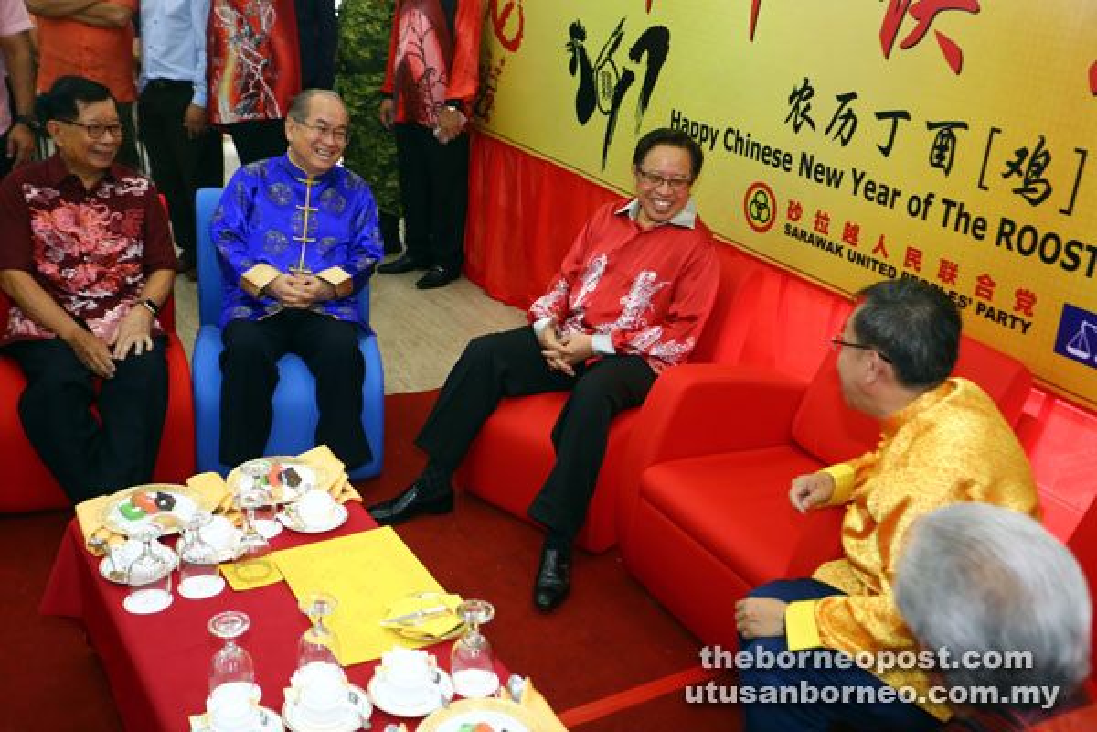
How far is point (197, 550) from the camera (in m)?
1.815
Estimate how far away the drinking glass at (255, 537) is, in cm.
189.1
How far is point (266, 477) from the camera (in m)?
2.131
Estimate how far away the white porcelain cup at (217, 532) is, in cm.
192.4
